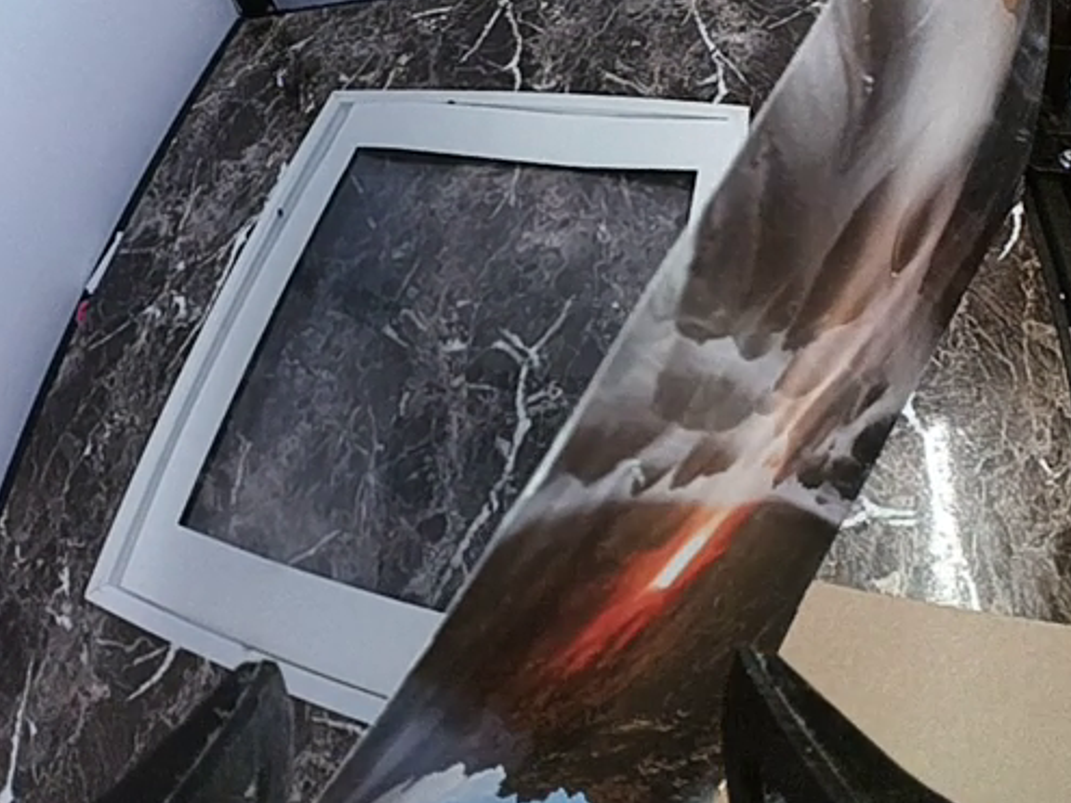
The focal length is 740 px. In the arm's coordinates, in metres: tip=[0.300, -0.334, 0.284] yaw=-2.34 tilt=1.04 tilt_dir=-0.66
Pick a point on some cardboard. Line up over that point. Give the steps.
Cardboard: at (1026, 719)
Going straight down, the gripper lands at: (615, 739)
Error right in the picture ~ 0.207 m
Error up in the picture ~ -0.028 m, after correcting for the viewing angle (in raw pixels, the point is above the landing spot)
Picture right, in the arm's axes = (cos(yaw), sin(yaw)) = (cos(-2.34), sin(-2.34)) = (-0.696, -0.718)
Picture up, in the arm's axes = (-sin(yaw), cos(yaw)) = (0.718, -0.696)
Move = error right * picture right + error up * picture up = 0.207 * (-0.696, -0.718) + (-0.028) * (0.718, -0.696) = (-0.164, -0.129) m
Target = tip + move = (0.300, -0.334) + (-0.164, -0.129) = (0.136, -0.463) m
Distance to move = sqrt((-0.164)**2 + (-0.129)**2) = 0.209 m
Lined up already (within 0.02 m)? 0.209 >= 0.02, so no
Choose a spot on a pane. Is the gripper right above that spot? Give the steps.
Pane: at (459, 297)
Going straight down, the gripper lands at: (615, 739)
Error right in the picture ~ -0.078 m
Error up in the picture ~ 0.267 m
Picture right, in the arm's axes = (cos(yaw), sin(yaw)) = (cos(-2.34), sin(-2.34)) = (-0.696, -0.718)
Picture up, in the arm's axes = (-sin(yaw), cos(yaw)) = (0.718, -0.696)
Move = error right * picture right + error up * picture up = -0.078 * (-0.696, -0.718) + 0.267 * (0.718, -0.696) = (0.246, -0.130) m
Target = tip + move = (0.300, -0.334) + (0.246, -0.130) = (0.546, -0.464) m
Distance to move = sqrt(0.246**2 + (-0.130)**2) = 0.278 m
Lined up (within 0.02 m)? 0.278 >= 0.02, so no
